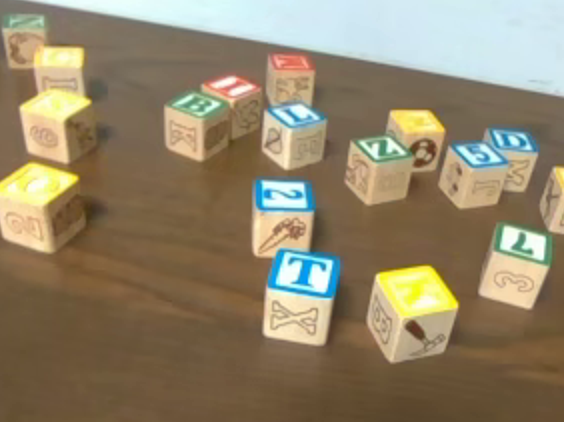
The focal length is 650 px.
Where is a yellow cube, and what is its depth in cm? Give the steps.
Pixel: (411, 305)
Edge pixels: (413, 267), (413, 359)
Size in the image = 359 - 267 = 92 px
Actual size: about 4.2 cm
Distance = focal length * actual size / size in the image = 650 * 4.2 / 92 = 29.7 cm
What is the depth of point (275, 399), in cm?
27.2
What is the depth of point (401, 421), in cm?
27.2
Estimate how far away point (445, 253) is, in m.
0.366
